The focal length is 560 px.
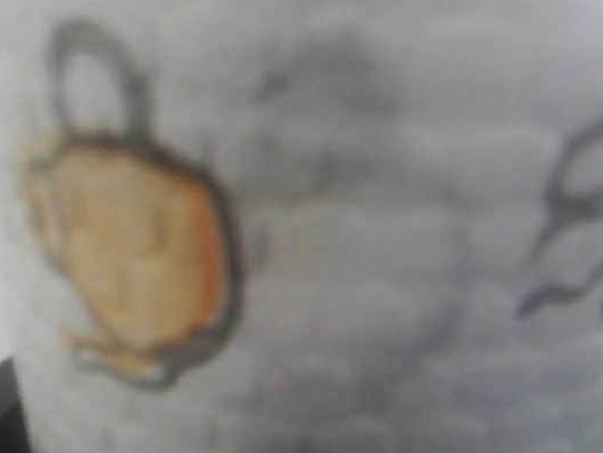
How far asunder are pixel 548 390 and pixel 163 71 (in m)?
0.048

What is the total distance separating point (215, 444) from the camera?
6.0 cm

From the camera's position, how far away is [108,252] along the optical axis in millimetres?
55

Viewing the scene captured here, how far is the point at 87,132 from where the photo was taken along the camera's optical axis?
0.051 meters

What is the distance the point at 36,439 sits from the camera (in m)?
0.072

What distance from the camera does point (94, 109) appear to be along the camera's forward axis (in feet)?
0.164

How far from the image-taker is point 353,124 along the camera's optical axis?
4.6cm

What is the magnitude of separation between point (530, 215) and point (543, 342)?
0.014m

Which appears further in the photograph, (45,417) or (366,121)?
(45,417)

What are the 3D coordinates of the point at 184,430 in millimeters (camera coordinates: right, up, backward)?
(-12, -21, -59)

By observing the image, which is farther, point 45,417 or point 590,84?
point 45,417

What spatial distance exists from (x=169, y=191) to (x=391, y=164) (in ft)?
0.065

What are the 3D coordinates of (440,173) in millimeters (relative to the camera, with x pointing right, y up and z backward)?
(12, 5, -47)

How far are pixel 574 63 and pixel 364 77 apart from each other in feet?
0.057

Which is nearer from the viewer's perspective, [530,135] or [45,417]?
[530,135]

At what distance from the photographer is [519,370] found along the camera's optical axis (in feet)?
0.186

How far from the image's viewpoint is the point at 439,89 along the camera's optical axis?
45 millimetres

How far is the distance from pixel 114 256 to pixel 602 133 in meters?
0.046

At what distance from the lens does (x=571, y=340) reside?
5.7cm

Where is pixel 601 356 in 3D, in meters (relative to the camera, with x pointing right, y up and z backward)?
(0.031, -0.013, -0.059)
